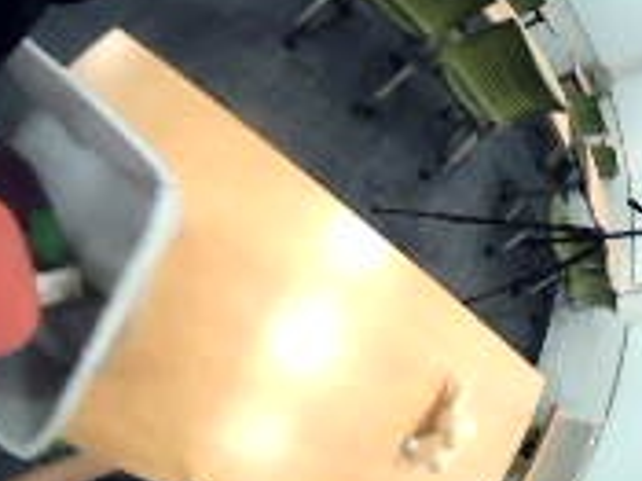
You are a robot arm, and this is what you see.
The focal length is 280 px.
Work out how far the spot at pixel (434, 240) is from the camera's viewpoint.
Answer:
Roughly 1.52 m from the viewpoint.
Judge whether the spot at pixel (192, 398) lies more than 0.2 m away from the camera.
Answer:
Yes
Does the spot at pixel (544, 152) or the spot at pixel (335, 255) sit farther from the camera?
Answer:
The more distant is the spot at pixel (544, 152).
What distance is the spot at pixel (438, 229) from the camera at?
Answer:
The depth is 1.54 m.
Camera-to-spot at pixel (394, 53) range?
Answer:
1.53 m, roughly.
